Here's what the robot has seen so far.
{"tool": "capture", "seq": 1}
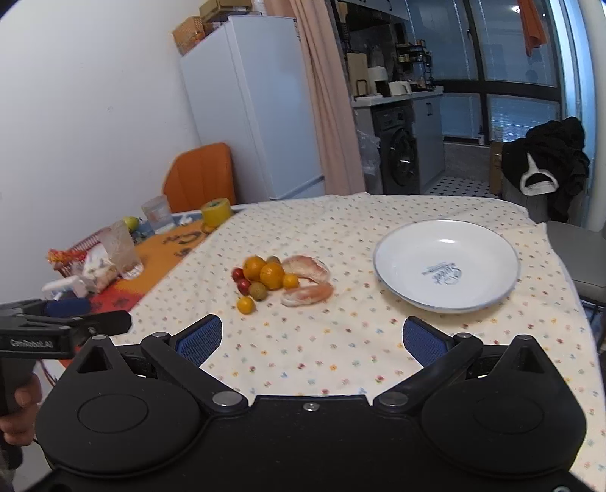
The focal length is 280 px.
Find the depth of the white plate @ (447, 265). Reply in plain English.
The camera is 38.0 centimetres from the white plate @ (447, 265).

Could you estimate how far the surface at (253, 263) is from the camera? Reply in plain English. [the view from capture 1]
About 43.9 centimetres from the camera.

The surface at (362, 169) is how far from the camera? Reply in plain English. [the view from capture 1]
Depth: 148.6 centimetres.

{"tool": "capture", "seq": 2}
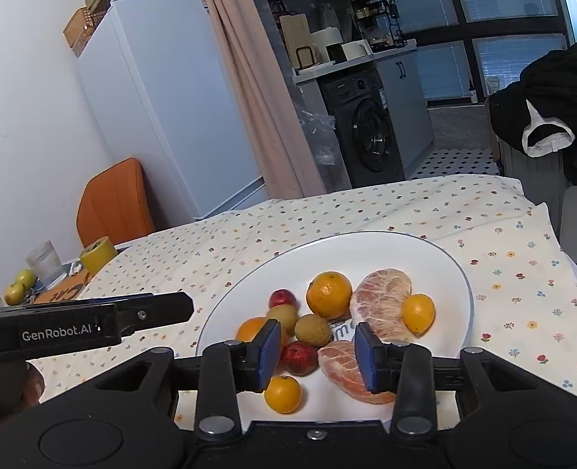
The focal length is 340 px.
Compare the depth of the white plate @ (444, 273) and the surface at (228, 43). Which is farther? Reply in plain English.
The surface at (228, 43), I'd say.

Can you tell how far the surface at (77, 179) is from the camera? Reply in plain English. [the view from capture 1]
The depth is 95.8 centimetres.

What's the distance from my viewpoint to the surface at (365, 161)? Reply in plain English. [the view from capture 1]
The surface at (365, 161) sits about 159.8 centimetres away.

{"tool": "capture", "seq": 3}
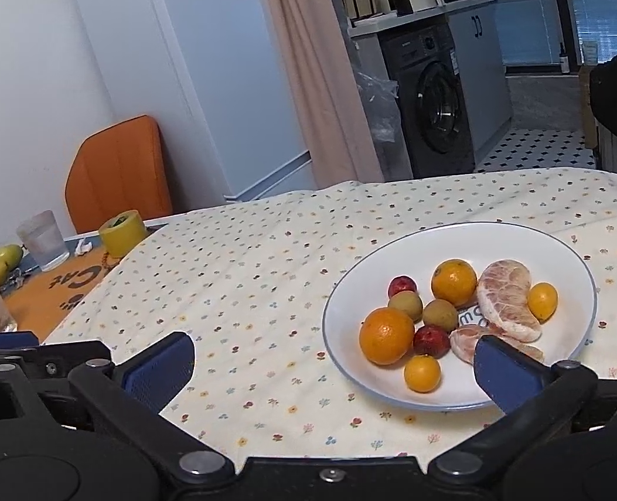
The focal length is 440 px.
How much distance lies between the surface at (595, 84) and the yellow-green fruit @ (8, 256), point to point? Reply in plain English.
Approximately 151.3 centimetres.

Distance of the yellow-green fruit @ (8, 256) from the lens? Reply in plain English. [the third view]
Its depth is about 82.3 centimetres.

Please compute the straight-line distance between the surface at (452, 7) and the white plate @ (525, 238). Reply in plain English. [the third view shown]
Around 201.0 centimetres.

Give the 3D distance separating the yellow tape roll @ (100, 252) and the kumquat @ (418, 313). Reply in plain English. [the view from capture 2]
Straight line: 61.5 centimetres.

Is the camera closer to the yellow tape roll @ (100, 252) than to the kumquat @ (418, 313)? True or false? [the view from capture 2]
False.

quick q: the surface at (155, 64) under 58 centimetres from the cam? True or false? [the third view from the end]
False.

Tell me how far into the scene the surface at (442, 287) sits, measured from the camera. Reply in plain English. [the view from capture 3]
Looks like 33.0 centimetres.

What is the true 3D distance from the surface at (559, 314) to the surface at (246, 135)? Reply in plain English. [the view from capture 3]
roughly 106.3 centimetres

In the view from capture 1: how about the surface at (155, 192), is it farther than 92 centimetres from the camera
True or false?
True.

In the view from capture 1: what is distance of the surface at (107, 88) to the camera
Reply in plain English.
Estimated at 94.5 centimetres.

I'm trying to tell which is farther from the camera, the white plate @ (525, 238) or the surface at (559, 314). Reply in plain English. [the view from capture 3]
The white plate @ (525, 238), I'd say.

